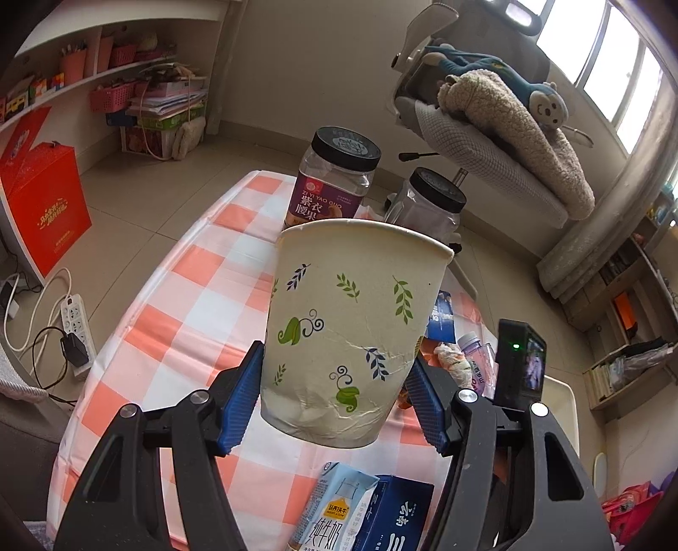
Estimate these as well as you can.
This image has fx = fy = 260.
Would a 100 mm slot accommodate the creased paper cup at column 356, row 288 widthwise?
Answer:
Yes.
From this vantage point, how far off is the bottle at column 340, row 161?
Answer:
Roughly 294 mm.
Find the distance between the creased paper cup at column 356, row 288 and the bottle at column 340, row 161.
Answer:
Roughly 254 mm.
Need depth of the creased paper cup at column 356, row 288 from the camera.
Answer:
Roughly 86 mm.
